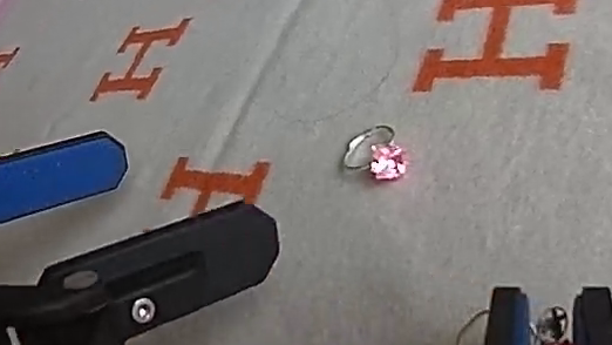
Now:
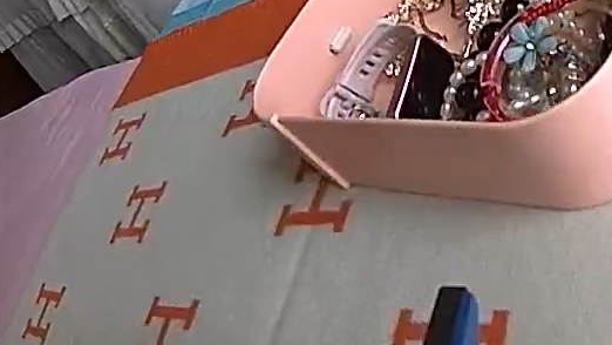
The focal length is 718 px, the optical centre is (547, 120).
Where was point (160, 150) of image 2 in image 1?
out of view
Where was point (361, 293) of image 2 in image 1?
out of view
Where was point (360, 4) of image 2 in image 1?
out of view
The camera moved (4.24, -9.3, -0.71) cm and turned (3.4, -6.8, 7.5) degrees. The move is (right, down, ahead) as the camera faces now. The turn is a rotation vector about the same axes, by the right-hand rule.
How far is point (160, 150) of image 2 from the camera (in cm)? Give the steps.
Same point in image 1: out of view, so can't triangulate
Depth by eye ≈ 41.9 cm
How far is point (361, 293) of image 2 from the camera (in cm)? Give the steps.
Same point in image 1: out of view, so can't triangulate
Depth by eye ≈ 25.4 cm
